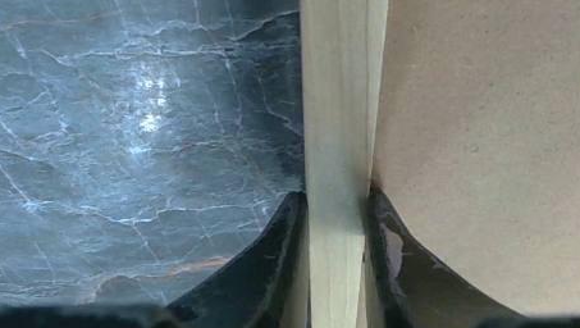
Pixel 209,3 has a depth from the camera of 11.1 cm.
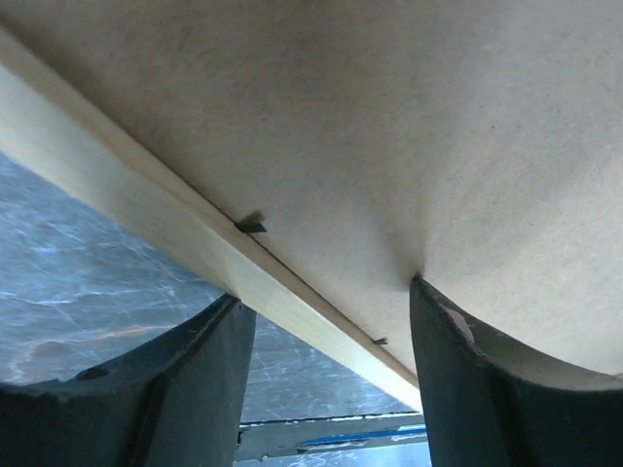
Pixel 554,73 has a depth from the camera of 8.6 cm.
